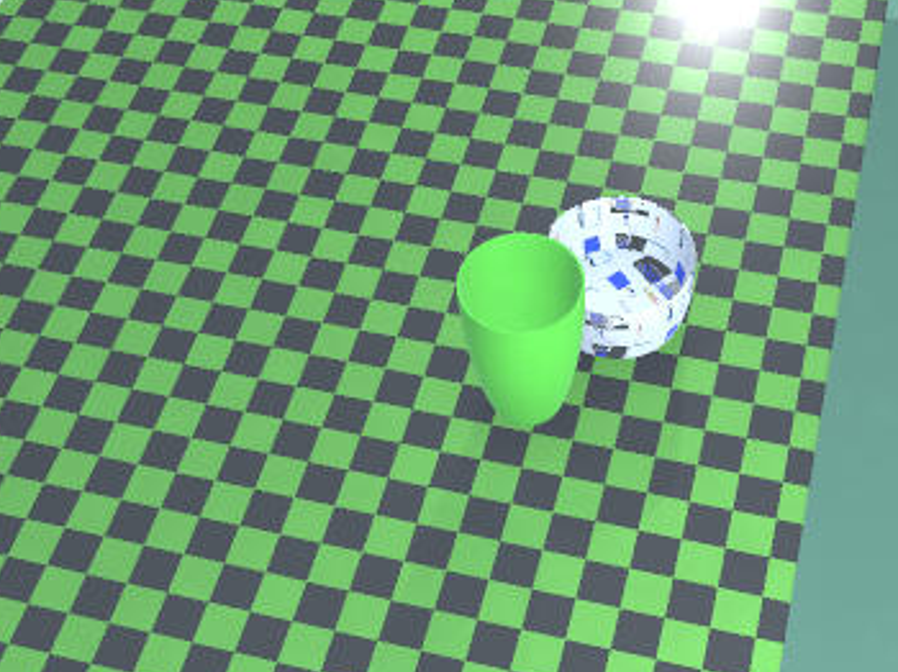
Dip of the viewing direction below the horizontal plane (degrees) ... 54 deg
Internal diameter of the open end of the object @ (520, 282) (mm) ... 82 millimeters
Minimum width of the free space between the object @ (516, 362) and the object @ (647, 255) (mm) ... 11 millimeters
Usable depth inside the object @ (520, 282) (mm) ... 130 millimeters
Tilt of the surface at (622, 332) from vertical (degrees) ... 3 deg
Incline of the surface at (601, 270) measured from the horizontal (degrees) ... 0 deg
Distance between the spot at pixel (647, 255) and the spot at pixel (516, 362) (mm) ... 216 millimeters
